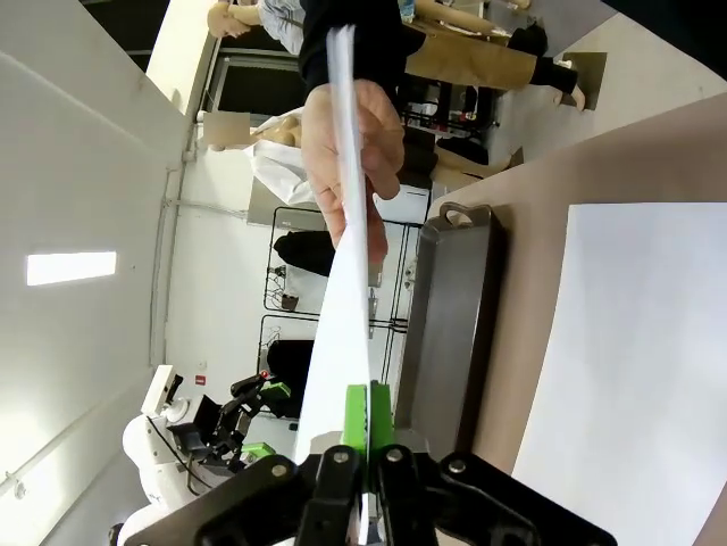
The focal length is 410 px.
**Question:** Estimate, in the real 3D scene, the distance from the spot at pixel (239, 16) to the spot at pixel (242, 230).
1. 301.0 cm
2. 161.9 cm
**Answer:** 1

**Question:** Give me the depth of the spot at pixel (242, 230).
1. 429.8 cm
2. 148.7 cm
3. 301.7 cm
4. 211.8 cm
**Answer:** 1

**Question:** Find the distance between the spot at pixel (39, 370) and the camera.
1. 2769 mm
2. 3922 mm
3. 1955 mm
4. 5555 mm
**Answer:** 3

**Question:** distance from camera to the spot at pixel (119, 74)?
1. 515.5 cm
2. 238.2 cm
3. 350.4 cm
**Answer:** 2

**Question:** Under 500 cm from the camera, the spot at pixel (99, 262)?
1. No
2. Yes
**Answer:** 2

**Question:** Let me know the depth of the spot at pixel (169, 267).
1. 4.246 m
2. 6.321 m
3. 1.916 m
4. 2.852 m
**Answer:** 1

